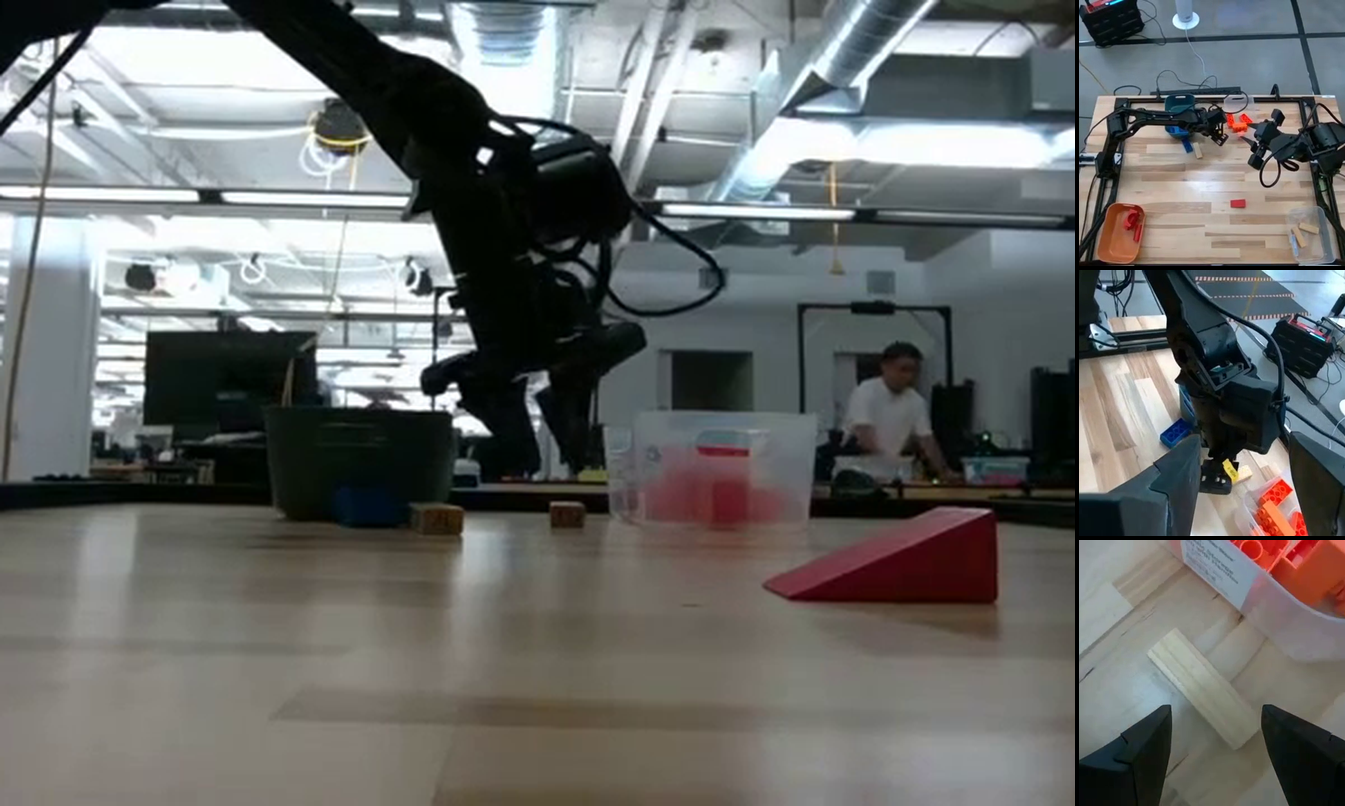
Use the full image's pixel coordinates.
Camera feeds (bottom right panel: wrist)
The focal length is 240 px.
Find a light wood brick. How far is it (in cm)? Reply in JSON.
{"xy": [1205, 696], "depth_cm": 13.6}
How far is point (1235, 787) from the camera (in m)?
0.14
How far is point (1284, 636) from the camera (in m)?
0.13
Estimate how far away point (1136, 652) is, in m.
0.15
